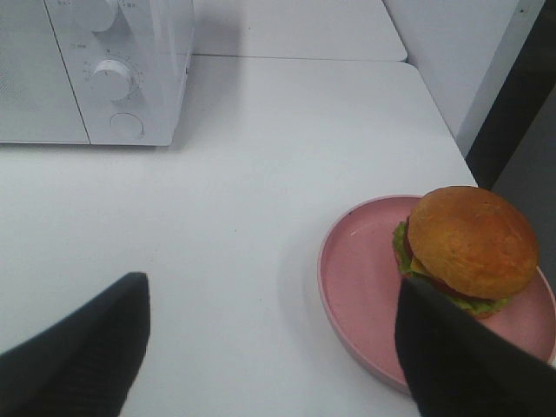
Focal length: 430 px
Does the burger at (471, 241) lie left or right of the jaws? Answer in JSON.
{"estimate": "right"}

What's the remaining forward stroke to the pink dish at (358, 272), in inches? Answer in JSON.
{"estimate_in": 9.8}

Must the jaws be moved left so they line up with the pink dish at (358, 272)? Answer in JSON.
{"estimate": false}

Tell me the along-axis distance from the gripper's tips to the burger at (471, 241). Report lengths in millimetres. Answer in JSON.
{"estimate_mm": 182}

